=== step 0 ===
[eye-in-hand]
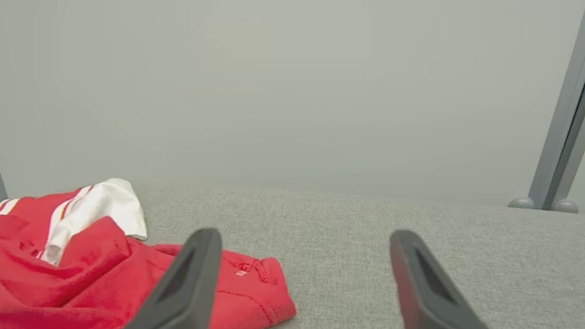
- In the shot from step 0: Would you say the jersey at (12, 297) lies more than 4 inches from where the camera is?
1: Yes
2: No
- 1: Yes
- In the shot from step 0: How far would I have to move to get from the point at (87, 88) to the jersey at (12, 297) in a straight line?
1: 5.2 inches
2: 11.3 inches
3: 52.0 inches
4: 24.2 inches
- 4: 24.2 inches
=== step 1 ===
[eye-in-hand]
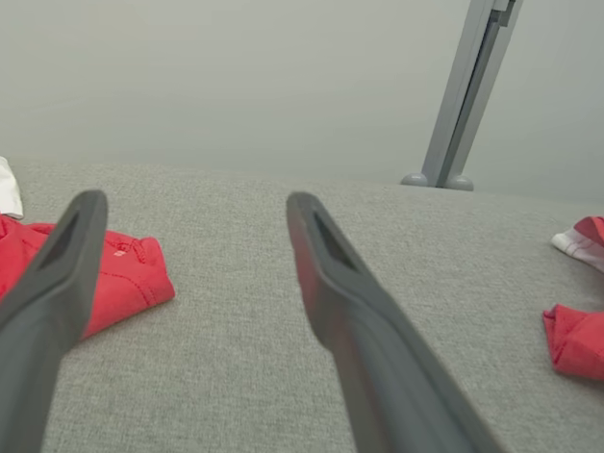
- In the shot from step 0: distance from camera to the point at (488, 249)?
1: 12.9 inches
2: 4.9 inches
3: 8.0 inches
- 1: 12.9 inches
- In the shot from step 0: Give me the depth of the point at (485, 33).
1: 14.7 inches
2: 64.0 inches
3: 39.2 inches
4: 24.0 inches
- 4: 24.0 inches
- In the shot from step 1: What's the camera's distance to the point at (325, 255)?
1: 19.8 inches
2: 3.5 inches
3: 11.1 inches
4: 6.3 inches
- 2: 3.5 inches
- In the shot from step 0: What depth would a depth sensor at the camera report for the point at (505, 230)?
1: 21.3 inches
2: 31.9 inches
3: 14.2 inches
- 3: 14.2 inches
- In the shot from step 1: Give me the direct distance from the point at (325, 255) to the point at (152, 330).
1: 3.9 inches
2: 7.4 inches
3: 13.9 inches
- 2: 7.4 inches
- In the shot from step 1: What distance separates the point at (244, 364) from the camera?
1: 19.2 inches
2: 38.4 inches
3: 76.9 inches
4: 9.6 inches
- 4: 9.6 inches
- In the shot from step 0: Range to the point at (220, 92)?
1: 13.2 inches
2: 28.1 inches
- 2: 28.1 inches
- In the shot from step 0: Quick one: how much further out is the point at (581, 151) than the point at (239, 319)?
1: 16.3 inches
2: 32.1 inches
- 1: 16.3 inches
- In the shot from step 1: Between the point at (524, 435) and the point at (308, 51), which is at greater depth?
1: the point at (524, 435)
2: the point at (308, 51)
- 2: the point at (308, 51)
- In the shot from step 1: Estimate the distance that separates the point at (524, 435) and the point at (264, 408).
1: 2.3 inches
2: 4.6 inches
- 2: 4.6 inches
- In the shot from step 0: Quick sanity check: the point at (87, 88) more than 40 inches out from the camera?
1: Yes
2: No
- 2: No
